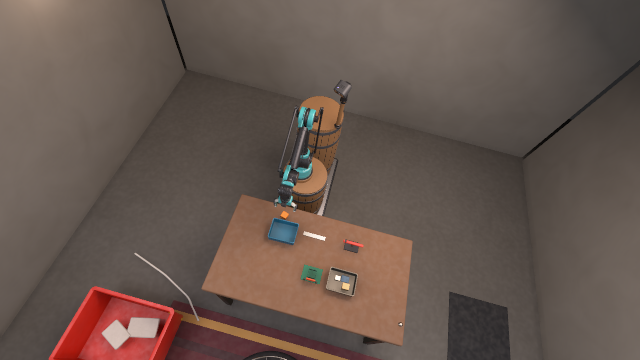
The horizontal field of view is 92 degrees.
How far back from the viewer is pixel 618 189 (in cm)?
242.6

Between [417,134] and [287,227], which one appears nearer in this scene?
[287,227]

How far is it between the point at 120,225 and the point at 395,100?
3083mm

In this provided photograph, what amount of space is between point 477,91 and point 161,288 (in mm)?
3520

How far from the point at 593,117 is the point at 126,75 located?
14.317ft

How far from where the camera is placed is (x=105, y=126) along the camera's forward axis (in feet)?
9.291

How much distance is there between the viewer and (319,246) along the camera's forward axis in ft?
7.062

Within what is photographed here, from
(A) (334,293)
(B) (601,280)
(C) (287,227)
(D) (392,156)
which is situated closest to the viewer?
(A) (334,293)

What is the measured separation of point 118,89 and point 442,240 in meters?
3.436

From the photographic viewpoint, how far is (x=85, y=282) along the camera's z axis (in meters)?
2.609

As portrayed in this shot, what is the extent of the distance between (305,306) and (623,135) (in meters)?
2.850

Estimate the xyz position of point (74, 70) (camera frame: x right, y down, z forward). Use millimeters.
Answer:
(-1877, -837, 2373)

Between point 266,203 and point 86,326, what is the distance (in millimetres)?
1640

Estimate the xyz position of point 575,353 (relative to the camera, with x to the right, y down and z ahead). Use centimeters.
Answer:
(198.9, 135.0, 241.5)

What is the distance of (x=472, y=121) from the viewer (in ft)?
11.525

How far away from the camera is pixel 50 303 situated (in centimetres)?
250.7

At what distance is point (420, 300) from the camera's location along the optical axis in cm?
282.9

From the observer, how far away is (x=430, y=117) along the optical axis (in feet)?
11.858

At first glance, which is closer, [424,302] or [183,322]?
[183,322]

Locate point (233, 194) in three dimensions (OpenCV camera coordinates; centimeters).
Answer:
(-87.8, 14.7, 314.8)

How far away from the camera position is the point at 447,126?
3.668m

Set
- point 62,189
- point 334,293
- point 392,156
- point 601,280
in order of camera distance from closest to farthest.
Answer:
1. point 334,293
2. point 601,280
3. point 62,189
4. point 392,156

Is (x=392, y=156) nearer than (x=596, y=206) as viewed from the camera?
No
